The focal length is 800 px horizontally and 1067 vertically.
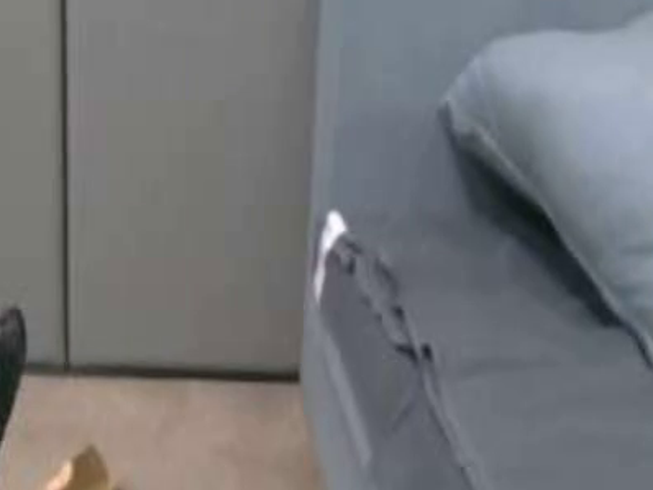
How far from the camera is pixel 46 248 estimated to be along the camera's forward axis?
130.9 centimetres

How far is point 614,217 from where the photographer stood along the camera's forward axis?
0.769 meters

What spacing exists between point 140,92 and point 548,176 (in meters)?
0.676

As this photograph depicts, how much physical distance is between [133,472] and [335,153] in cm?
45.1

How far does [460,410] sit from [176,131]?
832 millimetres

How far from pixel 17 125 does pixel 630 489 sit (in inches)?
41.07

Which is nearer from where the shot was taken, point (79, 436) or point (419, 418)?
point (419, 418)

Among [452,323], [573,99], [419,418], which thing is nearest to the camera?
[419,418]

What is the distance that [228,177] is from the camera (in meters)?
1.333

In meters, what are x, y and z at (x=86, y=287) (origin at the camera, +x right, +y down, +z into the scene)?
(-0.404, 0.055, 1.336)

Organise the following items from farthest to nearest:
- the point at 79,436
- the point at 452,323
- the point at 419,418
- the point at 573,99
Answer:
the point at 79,436, the point at 573,99, the point at 452,323, the point at 419,418

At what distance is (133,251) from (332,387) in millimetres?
545

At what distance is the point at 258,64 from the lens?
1297mm

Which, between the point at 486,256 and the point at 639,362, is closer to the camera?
the point at 639,362

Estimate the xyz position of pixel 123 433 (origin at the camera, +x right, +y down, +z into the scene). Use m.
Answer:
(-0.308, 0.216, 1.198)

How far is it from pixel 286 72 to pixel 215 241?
0.242m

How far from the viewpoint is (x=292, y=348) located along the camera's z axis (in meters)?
1.418

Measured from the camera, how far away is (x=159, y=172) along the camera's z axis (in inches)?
51.68

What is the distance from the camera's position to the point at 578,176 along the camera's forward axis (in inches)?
32.72

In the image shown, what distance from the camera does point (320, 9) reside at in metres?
1.247

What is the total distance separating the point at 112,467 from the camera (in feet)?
3.612

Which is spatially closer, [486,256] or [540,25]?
[486,256]

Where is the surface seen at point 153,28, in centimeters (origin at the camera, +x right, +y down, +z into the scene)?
(-26.9, -25.0, 125.8)
